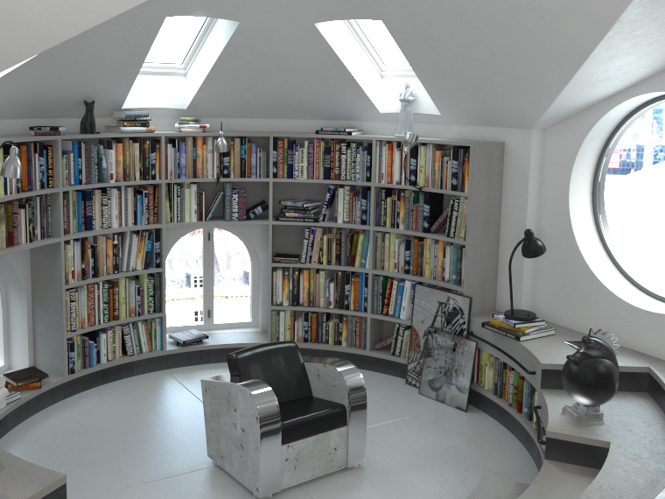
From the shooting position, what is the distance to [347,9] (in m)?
5.39

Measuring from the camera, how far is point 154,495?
4733 millimetres

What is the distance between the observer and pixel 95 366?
20.8 feet

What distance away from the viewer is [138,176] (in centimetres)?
635

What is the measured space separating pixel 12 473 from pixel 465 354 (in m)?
3.56

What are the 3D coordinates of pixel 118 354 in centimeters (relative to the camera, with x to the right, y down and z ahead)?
(-179, 88, 651)

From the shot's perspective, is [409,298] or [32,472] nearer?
[32,472]

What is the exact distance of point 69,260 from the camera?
236 inches

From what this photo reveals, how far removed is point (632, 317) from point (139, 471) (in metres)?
3.46

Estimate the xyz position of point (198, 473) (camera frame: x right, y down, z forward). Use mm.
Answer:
(-855, 1418, 5010)

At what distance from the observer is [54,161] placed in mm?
5766

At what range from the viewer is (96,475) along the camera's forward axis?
16.2ft

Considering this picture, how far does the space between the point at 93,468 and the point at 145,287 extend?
1.91 metres

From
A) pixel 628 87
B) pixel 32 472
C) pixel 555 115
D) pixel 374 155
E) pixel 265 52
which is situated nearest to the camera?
pixel 32 472

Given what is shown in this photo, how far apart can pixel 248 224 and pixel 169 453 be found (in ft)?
8.20

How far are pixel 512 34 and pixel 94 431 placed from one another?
3.91 m

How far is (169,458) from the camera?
17.1ft

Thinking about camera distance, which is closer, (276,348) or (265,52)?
(276,348)

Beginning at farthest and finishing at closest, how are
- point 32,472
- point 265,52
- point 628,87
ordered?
point 265,52 > point 628,87 > point 32,472

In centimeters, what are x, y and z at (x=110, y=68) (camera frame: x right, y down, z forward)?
(-166, -135, 571)

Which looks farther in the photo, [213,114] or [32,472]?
[213,114]

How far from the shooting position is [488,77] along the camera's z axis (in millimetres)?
5377

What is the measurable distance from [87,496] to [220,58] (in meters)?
3.33
